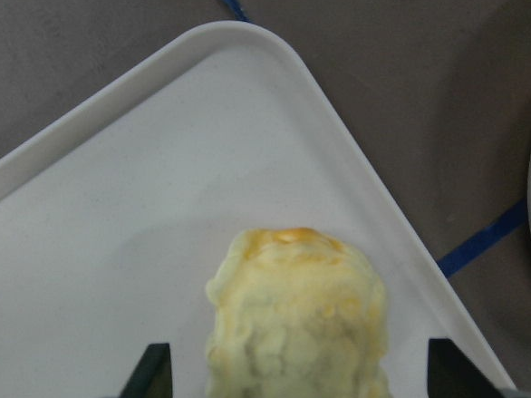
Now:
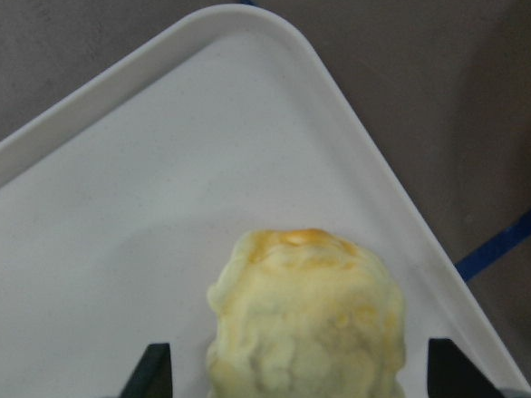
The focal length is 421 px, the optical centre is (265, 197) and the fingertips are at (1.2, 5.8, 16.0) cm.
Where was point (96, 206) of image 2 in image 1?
[103, 207]
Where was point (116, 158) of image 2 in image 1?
[121, 163]
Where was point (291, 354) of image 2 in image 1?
[283, 342]
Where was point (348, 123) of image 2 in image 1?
[336, 131]
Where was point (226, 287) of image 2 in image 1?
[223, 281]
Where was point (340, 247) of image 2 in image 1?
[328, 245]
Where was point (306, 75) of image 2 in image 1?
[297, 86]
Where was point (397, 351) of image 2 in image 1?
[380, 339]
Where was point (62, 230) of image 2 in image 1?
[71, 230]
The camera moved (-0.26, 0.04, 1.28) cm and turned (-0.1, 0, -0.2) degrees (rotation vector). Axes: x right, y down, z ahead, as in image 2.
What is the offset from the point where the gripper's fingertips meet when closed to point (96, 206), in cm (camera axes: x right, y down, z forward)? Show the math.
Match in image 1: (103, 207)
Lens distortion: small
Corrected for the turn = (103, 207) rotated by (0.1, 0, 0.2) degrees = (103, 206)
Parallax in x = 103 − 96 = 7 px, too small to triangulate
Depth by eye ≈ 16.0 cm
Right of the camera = (x − centre x) × depth ÷ focal length = (96 − 265) × 16.0 ÷ 421 = -6.4 cm
Down from the camera = (y − centre y) × depth ÷ focal length = (206 − 197) × 16.0 ÷ 421 = 0.3 cm
From the fingertips = (right, down, depth) − fingertips = (-6.4, 0.3, 16.0) − (1.2, 5.8, 16.0) = (-7.6, -5.5, 0.0) cm
Between the fingers? no
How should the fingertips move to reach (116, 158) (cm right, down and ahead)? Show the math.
Match in image 1: (121, 163)
Lens distortion: small
Corrected for the turn = (121, 163) rotated by (0.1, 0, 0.2) degrees = (121, 162)
Parallax in x = 121 − 116 = 5 px, too small to triangulate
Depth by eye ≈ 15.9 cm
Right of the camera = (x − centre x) × depth ÷ focal length = (116 − 265) × 15.9 ÷ 421 = -5.6 cm
Down from the camera = (y − centre y) × depth ÷ focal length = (158 − 197) × 15.9 ÷ 421 = -1.5 cm
From the fingertips = (right, down, depth) − fingertips = (-5.6, -1.5, 15.9) − (1.2, 5.8, 16.0) = (-6.8, -7.3, -0.1) cm
Between the fingers? no
